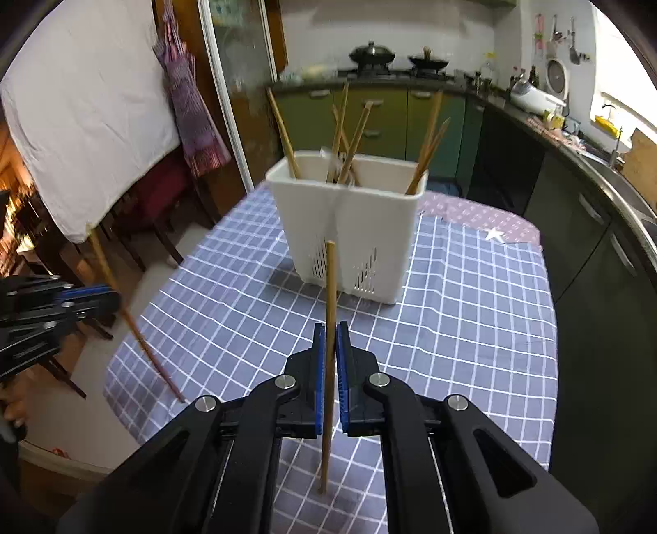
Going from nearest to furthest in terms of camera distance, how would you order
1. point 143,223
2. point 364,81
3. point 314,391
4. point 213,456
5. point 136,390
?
point 213,456, point 314,391, point 136,390, point 143,223, point 364,81

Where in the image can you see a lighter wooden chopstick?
(329, 287)

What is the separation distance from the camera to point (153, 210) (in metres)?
1.083

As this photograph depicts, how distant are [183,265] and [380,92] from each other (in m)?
1.522

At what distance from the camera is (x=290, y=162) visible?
0.251 metres

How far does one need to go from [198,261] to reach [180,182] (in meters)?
1.171

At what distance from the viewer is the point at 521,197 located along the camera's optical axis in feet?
2.665

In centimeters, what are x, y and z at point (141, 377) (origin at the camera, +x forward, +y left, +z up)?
(25.8, 25.6, -14.7)

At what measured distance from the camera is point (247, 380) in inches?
10.08

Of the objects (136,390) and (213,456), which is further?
(136,390)

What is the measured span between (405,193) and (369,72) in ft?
5.631

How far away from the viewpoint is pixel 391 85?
3.983 ft

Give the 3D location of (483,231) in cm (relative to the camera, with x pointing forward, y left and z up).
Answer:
(37.0, -27.1, 6.8)

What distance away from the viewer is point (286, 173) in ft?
0.821

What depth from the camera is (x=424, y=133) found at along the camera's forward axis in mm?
1425

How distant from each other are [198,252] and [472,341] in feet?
1.452

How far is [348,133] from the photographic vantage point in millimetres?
1529

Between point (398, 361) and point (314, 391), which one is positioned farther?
point (398, 361)
